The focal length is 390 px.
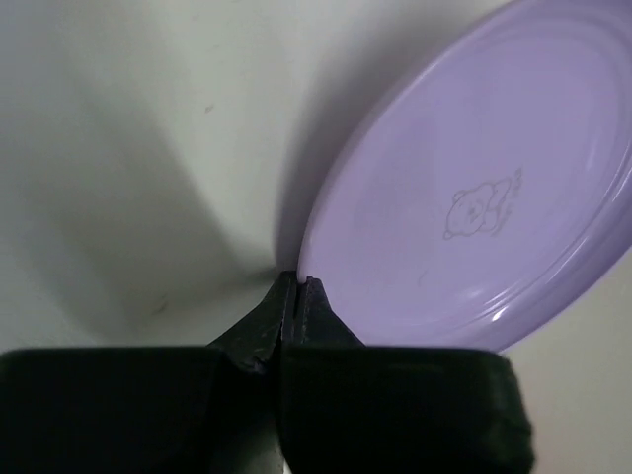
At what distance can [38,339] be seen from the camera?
0.10m

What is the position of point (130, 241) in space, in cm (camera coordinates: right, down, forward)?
(-5.0, 0.0, 10.4)

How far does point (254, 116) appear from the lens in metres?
0.12

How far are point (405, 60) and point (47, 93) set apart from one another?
0.402ft

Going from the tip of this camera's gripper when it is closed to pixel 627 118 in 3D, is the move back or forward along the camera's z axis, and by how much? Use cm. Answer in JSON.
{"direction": "forward", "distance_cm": 2.3}

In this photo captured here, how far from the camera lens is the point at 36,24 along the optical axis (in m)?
0.07

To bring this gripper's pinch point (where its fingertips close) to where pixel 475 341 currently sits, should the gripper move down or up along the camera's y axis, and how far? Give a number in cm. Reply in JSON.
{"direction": "down", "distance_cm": 4.0}

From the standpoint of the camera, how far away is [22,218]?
0.09 metres

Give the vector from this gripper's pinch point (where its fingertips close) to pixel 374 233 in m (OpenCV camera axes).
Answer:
(0.029, -0.019, 0.001)

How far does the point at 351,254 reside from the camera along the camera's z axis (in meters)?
0.15

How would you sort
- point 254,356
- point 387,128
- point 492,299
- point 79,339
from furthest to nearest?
point 492,299 → point 387,128 → point 79,339 → point 254,356

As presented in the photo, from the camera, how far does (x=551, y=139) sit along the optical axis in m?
0.17

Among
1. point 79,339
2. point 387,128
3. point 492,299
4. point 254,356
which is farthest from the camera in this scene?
point 492,299

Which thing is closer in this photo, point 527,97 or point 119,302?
point 119,302

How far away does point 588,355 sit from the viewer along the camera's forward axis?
15.63 inches

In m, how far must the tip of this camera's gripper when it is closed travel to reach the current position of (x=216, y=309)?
0.03

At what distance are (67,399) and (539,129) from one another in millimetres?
179

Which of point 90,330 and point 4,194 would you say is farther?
point 90,330

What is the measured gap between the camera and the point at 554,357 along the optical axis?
420 mm

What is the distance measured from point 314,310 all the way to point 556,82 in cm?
12.7

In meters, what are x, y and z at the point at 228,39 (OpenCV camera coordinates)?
(-0.023, -0.053, 0.102)

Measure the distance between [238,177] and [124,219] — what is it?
3.6 cm

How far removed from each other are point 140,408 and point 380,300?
149 mm

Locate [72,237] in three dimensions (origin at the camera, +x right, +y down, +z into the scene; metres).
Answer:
(-0.059, -0.001, 0.094)

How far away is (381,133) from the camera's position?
0.13m

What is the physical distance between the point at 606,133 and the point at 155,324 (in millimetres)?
205

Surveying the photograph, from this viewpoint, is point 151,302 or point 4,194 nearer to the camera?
point 4,194
